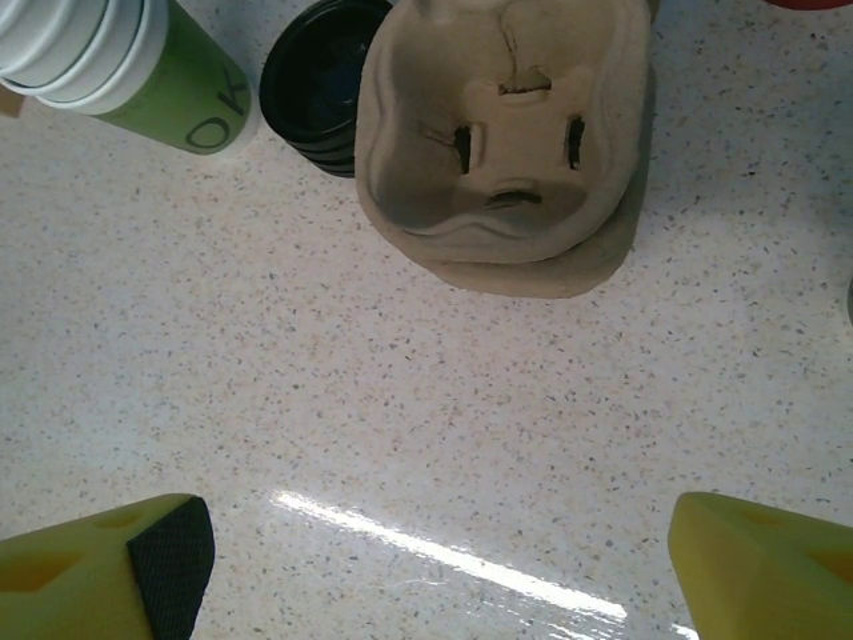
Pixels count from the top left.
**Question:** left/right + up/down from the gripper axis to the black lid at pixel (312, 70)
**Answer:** left 6.9 cm, up 7.2 cm

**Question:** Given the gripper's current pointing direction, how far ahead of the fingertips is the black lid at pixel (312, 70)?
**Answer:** around 26.4 cm

